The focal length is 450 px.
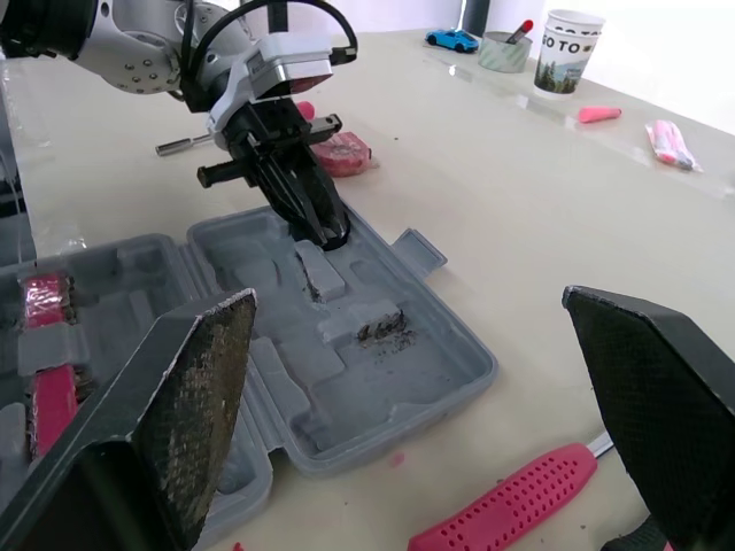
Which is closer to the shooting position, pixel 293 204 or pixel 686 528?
pixel 686 528

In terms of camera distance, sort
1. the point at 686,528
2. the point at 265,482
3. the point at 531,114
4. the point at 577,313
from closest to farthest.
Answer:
1. the point at 686,528
2. the point at 577,313
3. the point at 265,482
4. the point at 531,114

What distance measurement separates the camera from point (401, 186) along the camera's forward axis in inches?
16.86

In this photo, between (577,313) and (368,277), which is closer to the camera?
(577,313)

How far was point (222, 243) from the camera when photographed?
1.035 ft

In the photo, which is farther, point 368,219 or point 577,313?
point 368,219

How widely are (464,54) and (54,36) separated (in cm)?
71.1

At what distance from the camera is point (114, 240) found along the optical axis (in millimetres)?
329

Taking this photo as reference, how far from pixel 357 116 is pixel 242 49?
0.25 m

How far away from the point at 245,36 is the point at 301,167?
0.10 metres

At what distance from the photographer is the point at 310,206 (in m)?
0.31

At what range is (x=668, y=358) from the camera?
0.07 meters

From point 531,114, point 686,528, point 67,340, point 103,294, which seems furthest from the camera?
point 531,114

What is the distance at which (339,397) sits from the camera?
23.1 centimetres

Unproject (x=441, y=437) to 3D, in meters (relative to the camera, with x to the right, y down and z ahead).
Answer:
(0.036, 0.081, 0.228)

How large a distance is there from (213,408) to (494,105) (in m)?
0.64

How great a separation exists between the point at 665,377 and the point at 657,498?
2.0 cm

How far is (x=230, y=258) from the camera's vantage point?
1.003ft

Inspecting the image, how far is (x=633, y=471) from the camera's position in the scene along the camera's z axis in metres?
0.08

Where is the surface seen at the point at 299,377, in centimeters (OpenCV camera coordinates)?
(-3.7, 5.3, 23.8)

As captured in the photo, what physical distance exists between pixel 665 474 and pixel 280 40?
263 mm

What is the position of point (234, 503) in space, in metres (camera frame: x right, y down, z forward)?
(-0.053, 0.090, 0.178)

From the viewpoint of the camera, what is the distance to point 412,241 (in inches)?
12.21
